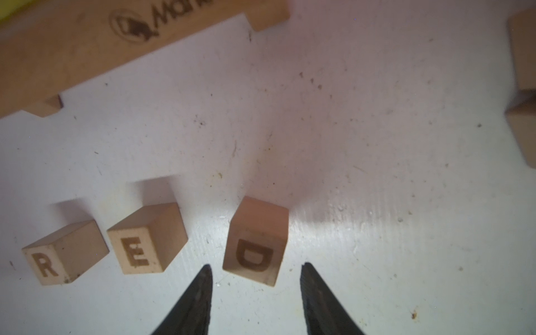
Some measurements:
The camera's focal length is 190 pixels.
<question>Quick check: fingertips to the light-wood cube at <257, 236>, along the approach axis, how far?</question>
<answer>Around 0.6 centimetres to go.</answer>
